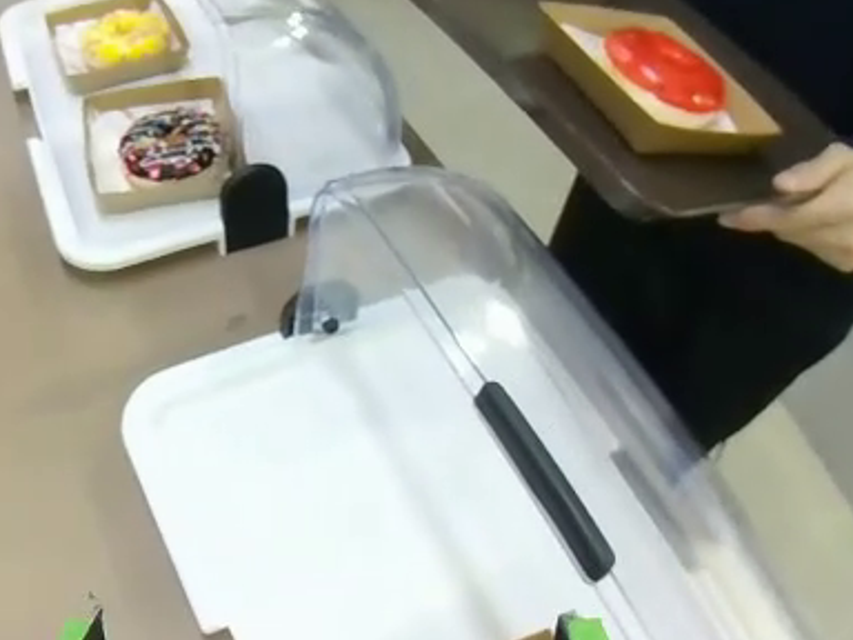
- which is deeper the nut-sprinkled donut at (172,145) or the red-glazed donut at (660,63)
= nut-sprinkled donut
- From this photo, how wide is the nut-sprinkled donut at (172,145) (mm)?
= 84
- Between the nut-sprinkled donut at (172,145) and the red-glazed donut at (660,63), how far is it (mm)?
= 391
